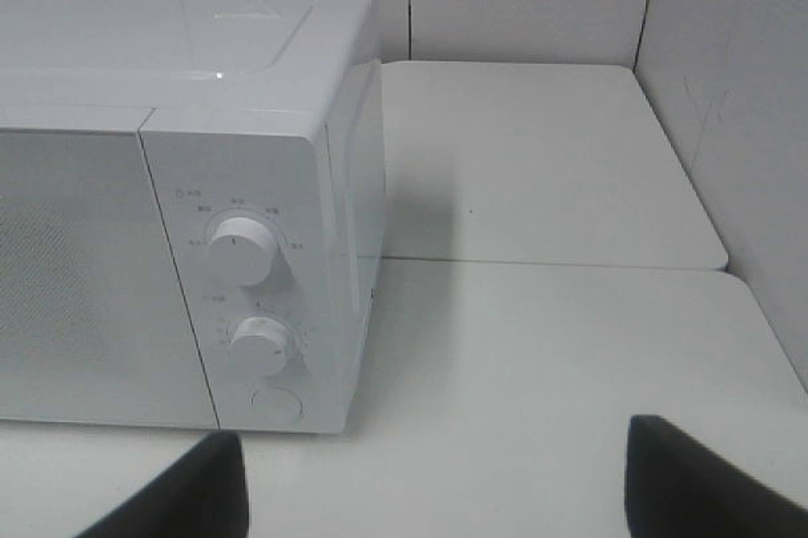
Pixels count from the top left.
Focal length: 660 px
**Question:** Suppose someone pokes the larger white power knob at 244,249 so it slides left in the picture; does it go away from the centre or toward the centre of the frame?
A) toward the centre B) away from the centre
**Answer:** B)

**Question:** After giving the photo a quarter turn to the right, is the gripper above or below the larger white power knob at 244,249?
A) below B) above
**Answer:** A)

